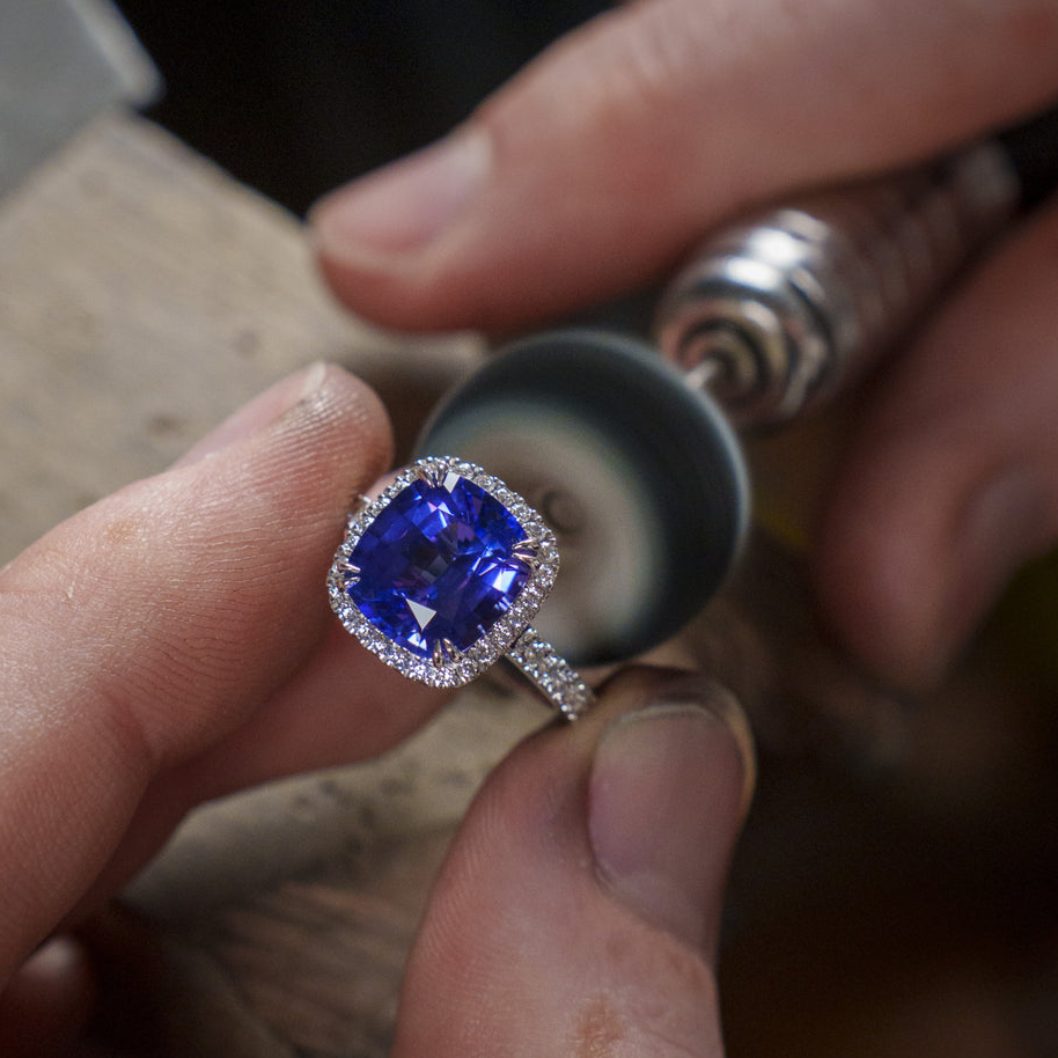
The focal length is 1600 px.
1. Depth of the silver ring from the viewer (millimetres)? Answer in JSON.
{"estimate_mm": 92}
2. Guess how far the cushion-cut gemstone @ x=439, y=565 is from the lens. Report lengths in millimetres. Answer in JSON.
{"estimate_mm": 92}
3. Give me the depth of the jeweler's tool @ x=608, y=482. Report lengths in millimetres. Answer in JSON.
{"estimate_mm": 99}
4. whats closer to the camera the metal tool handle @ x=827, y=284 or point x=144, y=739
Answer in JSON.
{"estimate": "point x=144, y=739"}
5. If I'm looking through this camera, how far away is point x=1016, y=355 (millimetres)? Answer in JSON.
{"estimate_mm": 130}
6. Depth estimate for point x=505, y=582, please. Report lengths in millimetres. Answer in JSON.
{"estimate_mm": 92}
